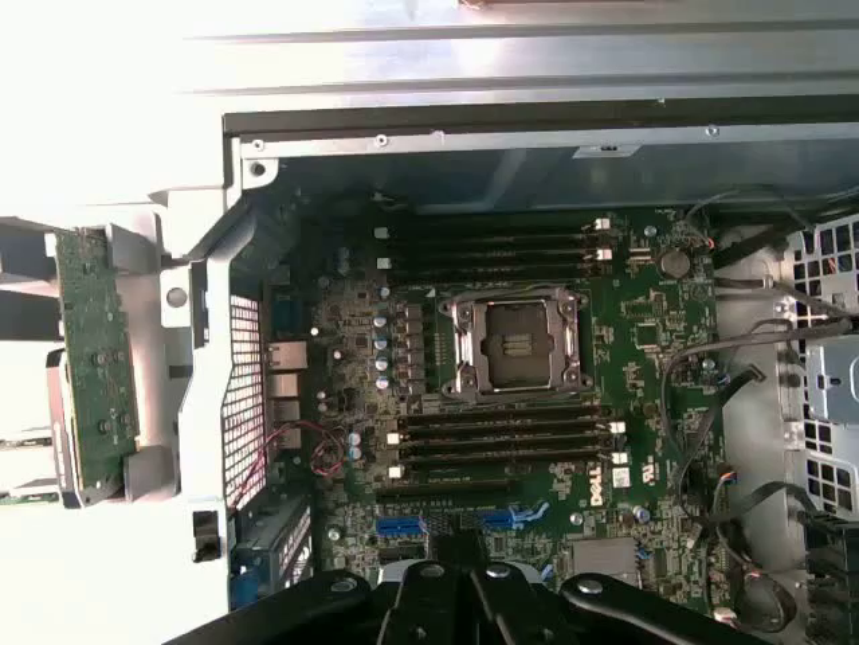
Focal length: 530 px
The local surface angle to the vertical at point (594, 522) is 90°.
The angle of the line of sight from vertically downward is 4°.
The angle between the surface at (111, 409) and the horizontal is 89°.
